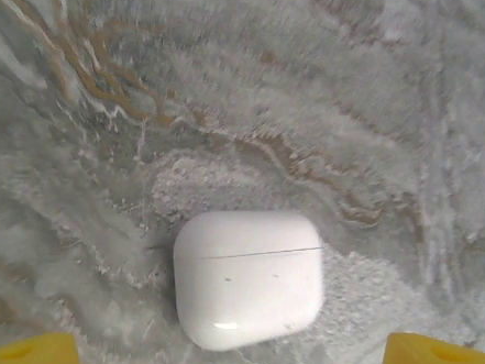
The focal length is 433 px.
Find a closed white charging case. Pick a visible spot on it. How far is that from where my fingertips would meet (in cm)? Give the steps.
Where the fingertips would meet: pixel (230, 358), depth ≈ 9.3 cm
Closed white charging case: pixel (248, 278), depth ≈ 13.7 cm
Forward = object depth − fingertip depth = 13.7 − 9.3 = 4.4 cm
Right of the fingertips ≈ 0.6 cm
Down from the fingertips ≈ -0.9 cm
Straight-line distance = √(forward² + right² + down²) = √(4.4² + 0.6² + (-0.9)²) = 4.5 cm
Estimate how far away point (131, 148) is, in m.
0.142
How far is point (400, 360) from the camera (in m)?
0.085
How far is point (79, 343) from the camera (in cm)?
12.4
